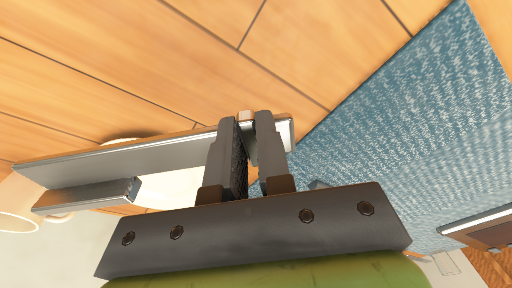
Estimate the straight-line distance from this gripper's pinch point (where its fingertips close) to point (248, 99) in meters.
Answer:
0.165

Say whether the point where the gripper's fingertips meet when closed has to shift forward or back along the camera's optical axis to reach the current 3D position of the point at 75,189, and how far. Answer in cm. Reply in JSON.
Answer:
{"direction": "forward", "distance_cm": 3.3}

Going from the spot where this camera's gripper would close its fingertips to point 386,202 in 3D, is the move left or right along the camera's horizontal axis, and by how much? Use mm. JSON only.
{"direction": "right", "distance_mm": 43}

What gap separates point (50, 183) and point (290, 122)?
0.205 metres

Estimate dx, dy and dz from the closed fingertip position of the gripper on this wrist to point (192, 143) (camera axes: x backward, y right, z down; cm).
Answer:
(-0.4, -4.1, 0.6)

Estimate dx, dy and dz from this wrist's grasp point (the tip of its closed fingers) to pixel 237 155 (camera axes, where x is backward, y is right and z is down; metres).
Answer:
(0.023, -0.007, 0.012)

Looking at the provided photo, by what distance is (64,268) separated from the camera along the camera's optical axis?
155.5cm

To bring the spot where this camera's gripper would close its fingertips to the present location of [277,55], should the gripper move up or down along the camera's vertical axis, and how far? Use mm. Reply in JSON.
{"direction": "up", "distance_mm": 106}

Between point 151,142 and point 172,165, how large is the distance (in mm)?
25

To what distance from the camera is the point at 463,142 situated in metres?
0.364

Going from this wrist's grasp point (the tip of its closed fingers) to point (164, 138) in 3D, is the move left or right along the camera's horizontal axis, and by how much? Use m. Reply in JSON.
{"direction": "left", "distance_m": 0.061}

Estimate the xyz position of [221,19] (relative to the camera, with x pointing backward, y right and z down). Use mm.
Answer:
(-212, -38, -138)

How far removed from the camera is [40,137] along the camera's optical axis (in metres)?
0.315

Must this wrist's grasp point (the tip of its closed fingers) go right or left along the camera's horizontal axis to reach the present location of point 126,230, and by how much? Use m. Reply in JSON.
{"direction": "left", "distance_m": 0.043}

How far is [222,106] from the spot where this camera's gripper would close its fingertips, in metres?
0.174

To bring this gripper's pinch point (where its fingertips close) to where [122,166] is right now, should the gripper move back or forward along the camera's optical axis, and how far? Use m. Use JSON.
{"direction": "forward", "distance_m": 0.018}

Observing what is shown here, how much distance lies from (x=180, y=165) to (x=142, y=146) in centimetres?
3.0

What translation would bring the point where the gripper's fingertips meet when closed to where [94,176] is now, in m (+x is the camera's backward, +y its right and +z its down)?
(-0.026, -0.129, 0.033)

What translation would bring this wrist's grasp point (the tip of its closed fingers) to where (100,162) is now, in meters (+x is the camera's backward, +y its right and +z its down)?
(-0.014, -0.114, 0.020)

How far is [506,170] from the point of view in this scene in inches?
17.25
